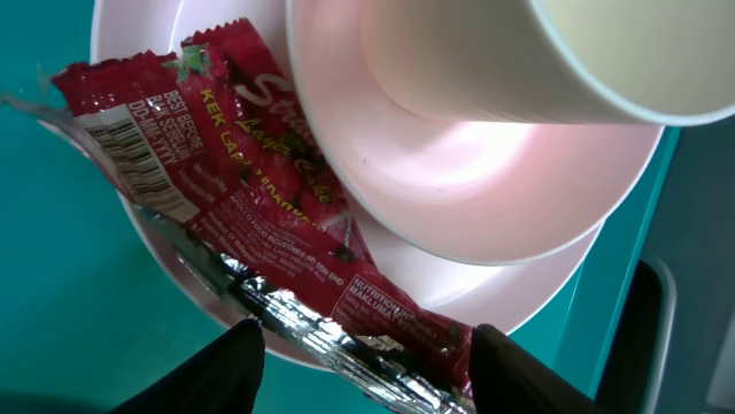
The depth of the surface at (488, 305) is 14.8cm.
In this image, the depth of the surface at (79, 55) is roughly 11.0cm.
Out of the surface at (686, 202) and the surface at (319, 188), closest to the camera is the surface at (319, 188).
Between the surface at (642, 329) and the surface at (614, 193), the lens is nearest to the surface at (614, 193).
In this image, the depth of the surface at (89, 244) is roughly 11.6cm.
The surface at (642, 329) lies at a distance from the surface at (89, 244) of about 22.2cm.
